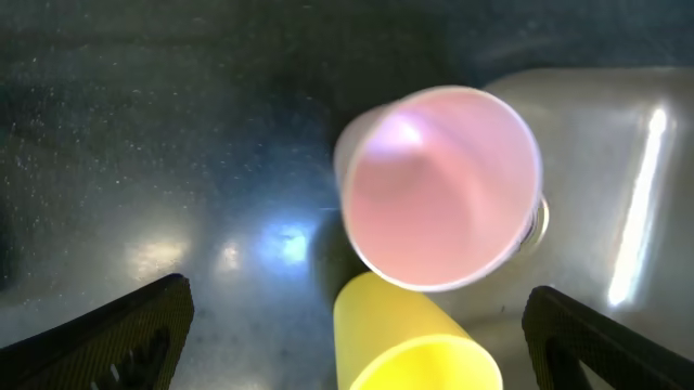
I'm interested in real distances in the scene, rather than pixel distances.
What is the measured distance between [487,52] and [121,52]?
19.4 cm

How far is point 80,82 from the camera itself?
0.534 ft

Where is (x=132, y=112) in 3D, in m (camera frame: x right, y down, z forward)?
(-0.101, -0.041, 0.171)

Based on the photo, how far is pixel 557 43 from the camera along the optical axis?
0.215 meters

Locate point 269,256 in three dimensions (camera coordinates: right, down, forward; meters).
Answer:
(-0.041, 0.035, 0.207)

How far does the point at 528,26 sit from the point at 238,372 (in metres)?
0.275

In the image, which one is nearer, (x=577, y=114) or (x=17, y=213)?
(x=17, y=213)

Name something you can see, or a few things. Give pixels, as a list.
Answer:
- pink cup (440, 200)

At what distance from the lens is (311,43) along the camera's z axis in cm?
18.4

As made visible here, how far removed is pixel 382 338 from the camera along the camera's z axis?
0.493ft

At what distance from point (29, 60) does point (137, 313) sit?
0.150 meters

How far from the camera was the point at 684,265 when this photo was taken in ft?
0.881

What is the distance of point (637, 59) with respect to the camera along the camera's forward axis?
0.232 m

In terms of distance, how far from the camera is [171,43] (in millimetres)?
168

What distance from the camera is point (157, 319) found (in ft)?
0.270

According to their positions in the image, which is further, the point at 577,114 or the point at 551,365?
the point at 577,114

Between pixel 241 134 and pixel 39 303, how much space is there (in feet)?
0.451

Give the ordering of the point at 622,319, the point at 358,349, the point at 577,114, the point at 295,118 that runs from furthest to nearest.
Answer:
1. the point at 622,319
2. the point at 577,114
3. the point at 295,118
4. the point at 358,349
